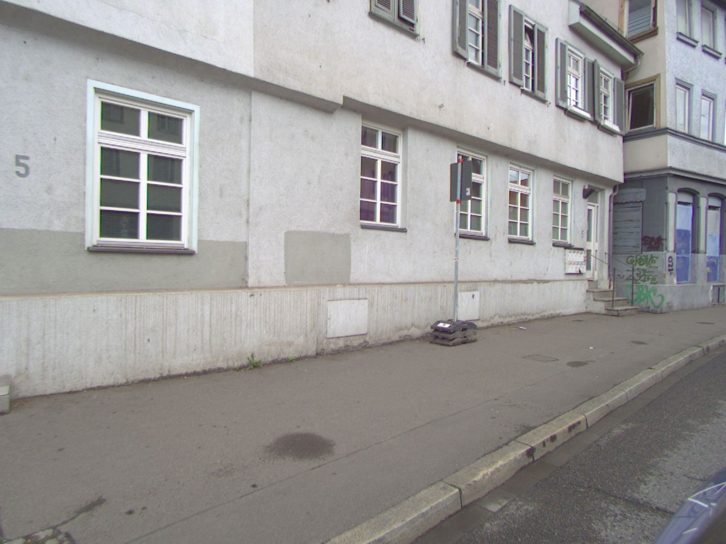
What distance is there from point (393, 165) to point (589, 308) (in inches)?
307

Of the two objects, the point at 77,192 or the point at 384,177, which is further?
the point at 384,177

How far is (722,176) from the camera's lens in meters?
15.4

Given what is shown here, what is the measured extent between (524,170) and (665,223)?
5.53 meters

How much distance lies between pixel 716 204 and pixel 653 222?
3.42 m

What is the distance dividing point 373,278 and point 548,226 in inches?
237

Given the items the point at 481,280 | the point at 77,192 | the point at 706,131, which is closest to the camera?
the point at 77,192

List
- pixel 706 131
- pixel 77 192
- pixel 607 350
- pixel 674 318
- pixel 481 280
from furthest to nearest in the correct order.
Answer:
pixel 706 131 → pixel 674 318 → pixel 481 280 → pixel 607 350 → pixel 77 192

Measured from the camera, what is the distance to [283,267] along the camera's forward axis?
6.30 metres

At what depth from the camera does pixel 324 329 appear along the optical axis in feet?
22.0

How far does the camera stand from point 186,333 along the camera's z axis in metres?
5.21

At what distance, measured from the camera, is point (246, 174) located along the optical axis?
5.93 meters

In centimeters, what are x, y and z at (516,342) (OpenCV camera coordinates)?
(252, 112, 810)

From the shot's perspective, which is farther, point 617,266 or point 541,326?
point 617,266

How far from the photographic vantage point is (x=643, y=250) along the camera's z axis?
14.5 meters

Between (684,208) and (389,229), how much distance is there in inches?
448

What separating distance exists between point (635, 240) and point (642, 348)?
7913 millimetres

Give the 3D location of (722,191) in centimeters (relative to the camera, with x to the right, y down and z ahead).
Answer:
(1111, -243, 1570)

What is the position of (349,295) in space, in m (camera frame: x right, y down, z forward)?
(-0.21, 0.33, 7.03)

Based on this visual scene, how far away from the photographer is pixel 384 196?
27.1 feet

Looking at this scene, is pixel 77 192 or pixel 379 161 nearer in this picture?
pixel 77 192

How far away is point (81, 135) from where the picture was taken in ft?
15.1

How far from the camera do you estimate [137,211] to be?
16.6 ft
